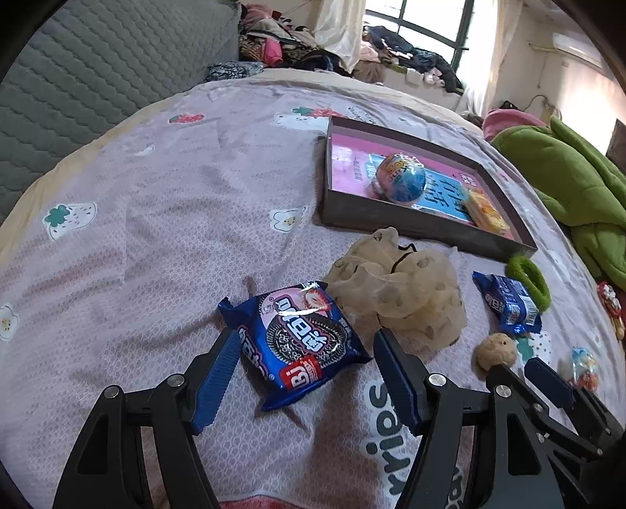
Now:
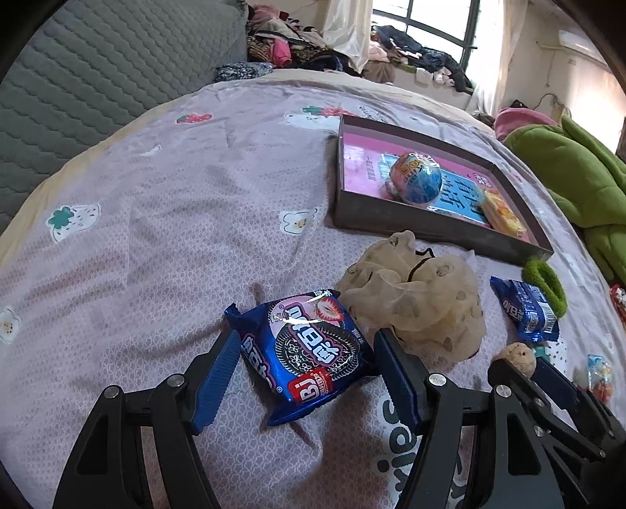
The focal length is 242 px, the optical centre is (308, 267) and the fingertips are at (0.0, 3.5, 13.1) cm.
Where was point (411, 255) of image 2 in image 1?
[394, 249]
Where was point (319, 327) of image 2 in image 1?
[307, 317]
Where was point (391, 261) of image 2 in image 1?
[375, 256]
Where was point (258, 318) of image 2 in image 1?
[250, 310]
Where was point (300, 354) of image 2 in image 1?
[290, 343]
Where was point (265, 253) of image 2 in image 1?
[257, 249]
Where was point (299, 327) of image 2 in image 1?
[288, 317]
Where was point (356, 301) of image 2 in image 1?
[342, 292]
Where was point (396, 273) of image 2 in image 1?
[380, 266]
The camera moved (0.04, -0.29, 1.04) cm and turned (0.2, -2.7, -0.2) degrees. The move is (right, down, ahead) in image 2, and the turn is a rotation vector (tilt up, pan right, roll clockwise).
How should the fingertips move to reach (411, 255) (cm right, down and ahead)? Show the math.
In image 1: (394, 249)
Lens distortion: small
Without the rotation = (394, 249) rotated by (-0.2, 2.7, 0.2) degrees = (407, 250)
Parallax in y = 250 - 255 = -5 px, too small to triangulate
Depth: about 13.0 cm
Right of the camera: about 5.9 cm
Down from the camera: about -0.7 cm
From the fingertips = (right, down, depth) - fingertips = (5.9, -0.7, 13.0) - (0.0, 3.5, 13.1) = (5.9, -4.2, -0.1) cm
Would the fingertips close on that exact spot? no
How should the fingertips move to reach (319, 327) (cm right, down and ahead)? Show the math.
In image 1: (307, 317)
Lens distortion: small
Without the rotation = (307, 317) rotated by (-0.2, 2.7, 0.2) degrees = (318, 318)
Parallax in y = 318 - 327 = -9 px, too small to triangulate
Depth: about 11.4 cm
Right of the camera = (x - centre x) * depth / focal length = (319 - 308) * 11.4 / 242 = 0.5 cm
Down from the camera = (y - centre y) * depth / focal length = (327 - 267) * 11.4 / 242 = 2.8 cm
From the fingertips = (right, down, depth) - fingertips = (0.5, 2.8, 11.4) - (0.0, 3.5, 13.1) = (0.5, -0.7, -1.7) cm
Would the fingertips close on that exact spot? maybe
